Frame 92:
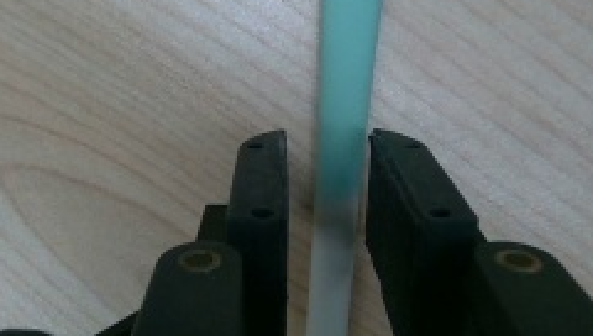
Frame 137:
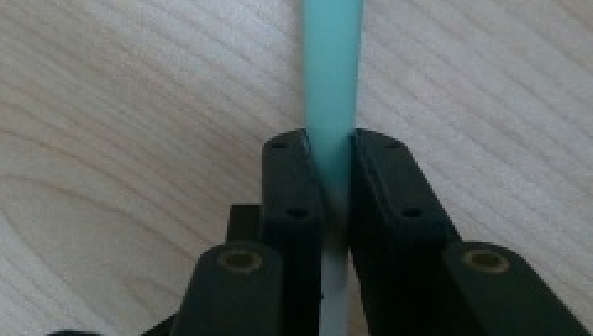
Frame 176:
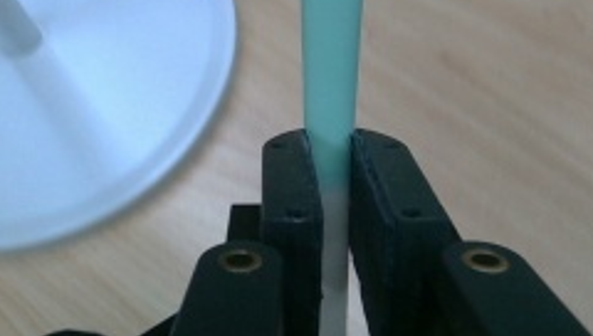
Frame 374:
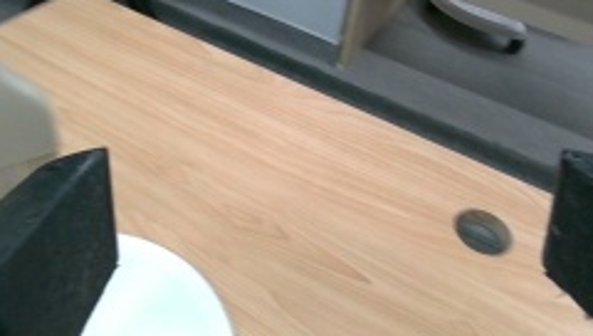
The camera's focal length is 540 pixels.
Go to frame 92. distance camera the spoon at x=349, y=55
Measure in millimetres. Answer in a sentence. The image puts the spoon at x=349, y=55 at a depth of 98 millimeters.
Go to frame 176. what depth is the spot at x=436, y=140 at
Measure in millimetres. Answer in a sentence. The image puts the spot at x=436, y=140 at a depth of 246 millimeters.
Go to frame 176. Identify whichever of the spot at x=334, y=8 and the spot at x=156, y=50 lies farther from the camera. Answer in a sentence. Between the spot at x=334, y=8 and the spot at x=156, y=50, the object deeper in the scene is the spot at x=156, y=50.
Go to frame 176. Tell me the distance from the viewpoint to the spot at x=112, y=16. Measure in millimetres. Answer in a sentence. The spot at x=112, y=16 is at a depth of 259 millimeters.
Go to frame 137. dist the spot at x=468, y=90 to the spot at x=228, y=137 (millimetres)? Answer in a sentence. The actual distance between the spot at x=468, y=90 and the spot at x=228, y=137 is close to 57 millimeters.
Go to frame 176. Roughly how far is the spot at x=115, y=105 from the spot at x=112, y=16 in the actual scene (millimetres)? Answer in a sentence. The vector from the spot at x=115, y=105 to the spot at x=112, y=16 has a length of 50 millimeters.
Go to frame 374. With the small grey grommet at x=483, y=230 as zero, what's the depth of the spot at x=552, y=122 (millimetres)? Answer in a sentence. The spot at x=552, y=122 sits deeper in the scene than the small grey grommet at x=483, y=230, by 1139 millimeters.
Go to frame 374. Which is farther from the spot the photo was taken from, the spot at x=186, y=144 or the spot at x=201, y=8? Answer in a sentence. Between the spot at x=186, y=144 and the spot at x=201, y=8, the object deeper in the scene is the spot at x=201, y=8.
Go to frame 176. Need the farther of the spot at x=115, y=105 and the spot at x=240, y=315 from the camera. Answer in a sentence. Comparing how far the spot at x=115, y=105 and the spot at x=240, y=315 are from the camera, the farther is the spot at x=115, y=105.
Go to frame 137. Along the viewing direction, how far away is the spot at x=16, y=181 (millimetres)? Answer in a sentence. Along the camera's viewing axis, the spot at x=16, y=181 is 122 millimeters out.
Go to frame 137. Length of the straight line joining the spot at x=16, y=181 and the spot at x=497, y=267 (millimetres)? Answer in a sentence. A string stretched from the spot at x=16, y=181 to the spot at x=497, y=267 would measure 104 millimeters.
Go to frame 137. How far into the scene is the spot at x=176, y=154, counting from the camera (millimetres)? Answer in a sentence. The spot at x=176, y=154 appears at a camera distance of 123 millimeters.
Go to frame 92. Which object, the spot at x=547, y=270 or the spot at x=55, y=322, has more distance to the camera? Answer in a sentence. Of the spot at x=547, y=270 and the spot at x=55, y=322, the one farther from the camera is the spot at x=55, y=322.
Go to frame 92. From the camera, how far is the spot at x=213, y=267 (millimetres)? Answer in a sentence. The estimated depth of the spot at x=213, y=267 from the camera is 68 millimeters.
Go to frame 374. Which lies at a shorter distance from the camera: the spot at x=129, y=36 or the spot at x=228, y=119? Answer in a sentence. Between the spot at x=129, y=36 and the spot at x=228, y=119, the one more in the foreground is the spot at x=228, y=119.
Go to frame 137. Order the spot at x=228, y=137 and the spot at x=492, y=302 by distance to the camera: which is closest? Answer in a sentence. Of the spot at x=228, y=137 and the spot at x=492, y=302, the one in front from the camera's view is the spot at x=492, y=302.
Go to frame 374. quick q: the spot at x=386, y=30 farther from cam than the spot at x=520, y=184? Yes
